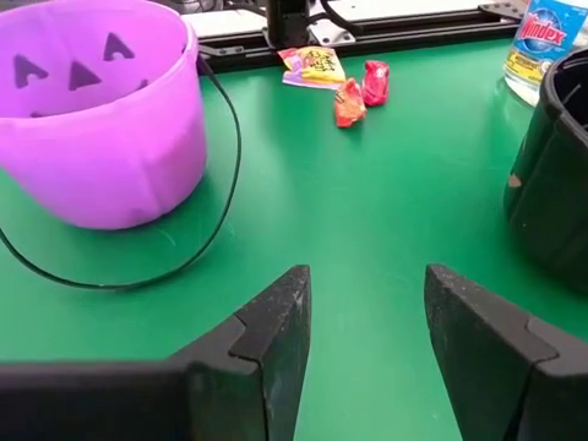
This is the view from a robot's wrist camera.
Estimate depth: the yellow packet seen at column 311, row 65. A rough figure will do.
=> Around 0.50 m.
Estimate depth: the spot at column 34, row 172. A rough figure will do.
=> Around 0.28 m.
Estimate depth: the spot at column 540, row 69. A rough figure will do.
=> Around 0.43 m.
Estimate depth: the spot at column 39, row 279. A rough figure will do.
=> Around 0.33 m.
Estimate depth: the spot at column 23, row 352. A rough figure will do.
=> Around 0.30 m.
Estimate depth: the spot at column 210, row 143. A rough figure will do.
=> Around 0.44 m.
